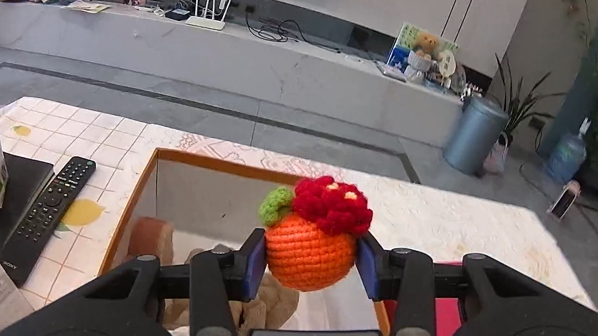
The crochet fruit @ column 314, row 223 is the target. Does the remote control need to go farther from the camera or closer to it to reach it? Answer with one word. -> Closer
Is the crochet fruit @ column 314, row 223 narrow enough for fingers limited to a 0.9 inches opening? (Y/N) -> N
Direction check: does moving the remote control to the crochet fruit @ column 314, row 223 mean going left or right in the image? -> Right
